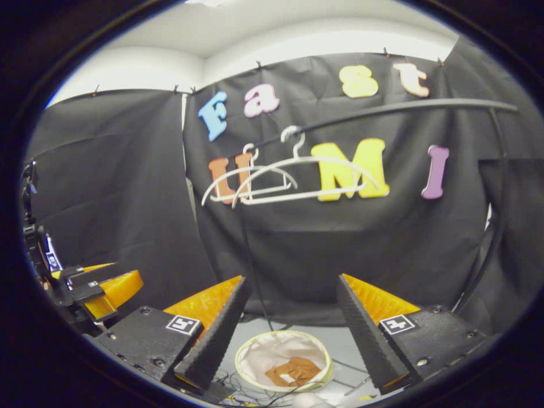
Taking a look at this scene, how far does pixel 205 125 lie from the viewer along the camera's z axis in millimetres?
1116

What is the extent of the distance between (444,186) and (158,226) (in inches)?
62.72

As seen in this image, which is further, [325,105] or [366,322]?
[325,105]

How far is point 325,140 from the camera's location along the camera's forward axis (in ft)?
2.693

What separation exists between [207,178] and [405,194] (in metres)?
1.134

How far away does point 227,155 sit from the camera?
105.6cm

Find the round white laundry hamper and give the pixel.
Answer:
(261, 355)

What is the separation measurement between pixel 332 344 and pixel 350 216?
0.981 m

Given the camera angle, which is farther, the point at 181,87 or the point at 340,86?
the point at 181,87

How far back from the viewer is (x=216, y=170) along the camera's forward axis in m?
1.092

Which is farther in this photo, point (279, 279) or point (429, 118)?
point (279, 279)

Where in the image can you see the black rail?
(404,108)

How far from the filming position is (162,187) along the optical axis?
3.250 feet

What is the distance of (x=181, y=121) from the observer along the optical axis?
1075mm

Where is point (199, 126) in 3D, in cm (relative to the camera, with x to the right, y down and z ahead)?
(-52.3, -61.1, 111.8)

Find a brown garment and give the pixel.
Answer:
[293, 371]

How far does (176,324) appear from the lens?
6.6 centimetres

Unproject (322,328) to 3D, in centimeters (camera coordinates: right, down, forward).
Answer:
(33.9, 101.8, 100.3)

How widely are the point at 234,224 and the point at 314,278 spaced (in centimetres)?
61.3

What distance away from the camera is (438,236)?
65.1 centimetres
